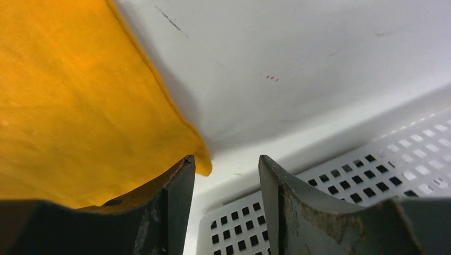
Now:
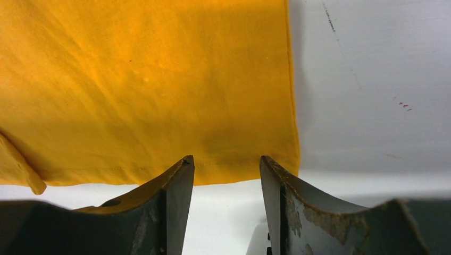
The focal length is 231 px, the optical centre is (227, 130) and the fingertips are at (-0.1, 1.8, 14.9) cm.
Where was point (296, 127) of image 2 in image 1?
[187, 124]
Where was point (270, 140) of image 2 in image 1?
[171, 142]
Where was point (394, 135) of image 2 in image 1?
[276, 104]
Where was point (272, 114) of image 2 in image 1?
[160, 119]
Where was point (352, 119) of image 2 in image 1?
[235, 101]
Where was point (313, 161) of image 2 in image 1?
[219, 147]
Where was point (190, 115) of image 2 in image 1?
[78, 143]
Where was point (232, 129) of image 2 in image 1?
[128, 144]
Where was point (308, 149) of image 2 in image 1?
[210, 138]
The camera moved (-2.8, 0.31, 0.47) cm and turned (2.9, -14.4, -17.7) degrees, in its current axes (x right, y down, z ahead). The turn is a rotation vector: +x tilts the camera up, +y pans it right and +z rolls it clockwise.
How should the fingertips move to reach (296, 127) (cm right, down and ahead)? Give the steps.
In image 1: (187, 124)
Lens distortion: small
Corrected for the turn = (187, 124) rotated by (-2.9, 14.4, 17.7) degrees = (246, 133)
Disparity in x = 246 - 296 = -50 px
Pixels from centre = 246 - 227 = 19 px
Depth = (focal length * move right - pixels from centre * move ahead) / disparity = (231 * (-2.8) - 19 * 0.47) / (-50) = (-646.8 - 8.93) / (-50) = -655.73 / (-50) = 13.1 cm
Right of the camera = (x - centre x) * depth / focal length = (296 - 227) * 13.1 / 231 = 3.9 cm
Down from the camera = (y - centre y) * depth / focal length = (127 - 130) * 13.1 / 231 = -0.2 cm
From the fingertips = (right, down, depth) - fingertips = (3.9, -0.2, 13.1) - (-0.1, 1.8, 14.9) = (4.0, -2.0, -1.8) cm
Between the fingers? no
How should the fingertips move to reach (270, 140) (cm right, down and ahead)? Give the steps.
In image 1: (171, 142)
Lens distortion: small
Corrected for the turn = (171, 142) rotated by (-2.9, 14.4, 17.7) degrees = (226, 145)
Disparity in x = 226 - 270 = -44 px
Pixels from centre = 226 - 227 = -1 px
Depth = (focal length * move right - pixels from centre * move ahead) / disparity = (231 * (-2.8) - (-1) * 0.47) / (-44) = (-646.8 - (-0.47)) / (-44) = -646.33 / (-44) = 14.7 cm
Right of the camera = (x - centre x) * depth / focal length = (270 - 227) * 14.7 / 231 = 2.7 cm
Down from the camera = (y - centre y) * depth / focal length = (140 - 130) * 14.7 / 231 = 0.6 cm
From the fingertips = (right, down, depth) - fingertips = (2.7, 0.6, 14.7) - (-0.1, 1.8, 14.9) = (2.8, -1.2, -0.2) cm
Between the fingers? maybe
